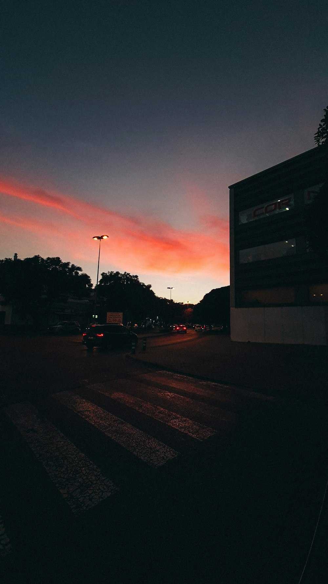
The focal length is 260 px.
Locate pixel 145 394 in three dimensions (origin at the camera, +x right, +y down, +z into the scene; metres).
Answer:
(-0.53, 2.85, 7.27)

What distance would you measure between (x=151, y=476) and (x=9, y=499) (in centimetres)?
160

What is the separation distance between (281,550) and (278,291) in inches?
1055

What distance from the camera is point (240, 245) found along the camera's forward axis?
29719 millimetres

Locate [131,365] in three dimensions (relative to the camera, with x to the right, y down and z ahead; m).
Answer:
(-1.52, 3.39, 12.02)

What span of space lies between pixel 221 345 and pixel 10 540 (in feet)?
71.1

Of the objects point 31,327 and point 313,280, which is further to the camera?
point 31,327

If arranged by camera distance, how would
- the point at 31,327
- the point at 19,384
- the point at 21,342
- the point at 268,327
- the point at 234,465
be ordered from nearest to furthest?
the point at 234,465
the point at 19,384
the point at 21,342
the point at 268,327
the point at 31,327

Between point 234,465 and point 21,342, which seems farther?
point 21,342

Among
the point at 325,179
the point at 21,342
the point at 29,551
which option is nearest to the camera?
the point at 29,551

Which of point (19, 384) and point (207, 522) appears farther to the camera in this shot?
point (19, 384)

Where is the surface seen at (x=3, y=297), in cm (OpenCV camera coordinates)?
(-2439, 77, 3953)

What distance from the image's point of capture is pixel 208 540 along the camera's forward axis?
231 centimetres

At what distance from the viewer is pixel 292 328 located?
25391 millimetres

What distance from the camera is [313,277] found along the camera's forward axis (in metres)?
24.4

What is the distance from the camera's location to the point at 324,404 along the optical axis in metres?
6.46

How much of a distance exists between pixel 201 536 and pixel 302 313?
25889mm

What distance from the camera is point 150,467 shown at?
3.53 metres

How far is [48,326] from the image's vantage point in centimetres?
3694

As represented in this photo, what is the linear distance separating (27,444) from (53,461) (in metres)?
0.78

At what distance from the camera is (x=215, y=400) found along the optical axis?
6.80 metres

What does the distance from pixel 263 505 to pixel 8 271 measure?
3914 centimetres

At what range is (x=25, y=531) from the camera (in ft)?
7.87
